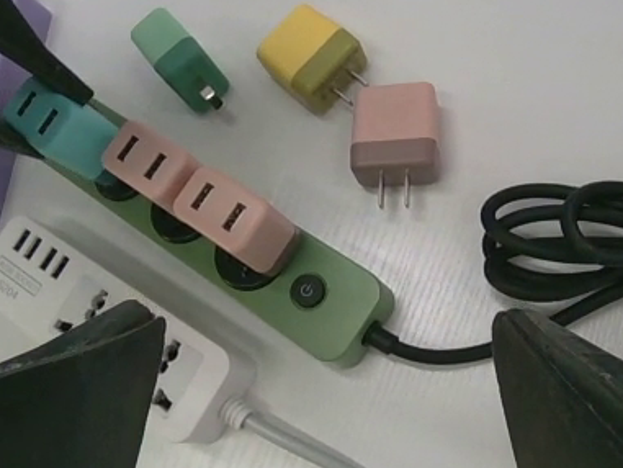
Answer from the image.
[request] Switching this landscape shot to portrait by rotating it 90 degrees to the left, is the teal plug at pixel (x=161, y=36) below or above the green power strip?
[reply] Below
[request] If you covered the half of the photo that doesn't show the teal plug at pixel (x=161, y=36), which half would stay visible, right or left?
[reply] Left
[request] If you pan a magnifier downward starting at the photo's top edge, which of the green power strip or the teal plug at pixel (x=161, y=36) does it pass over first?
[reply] The teal plug
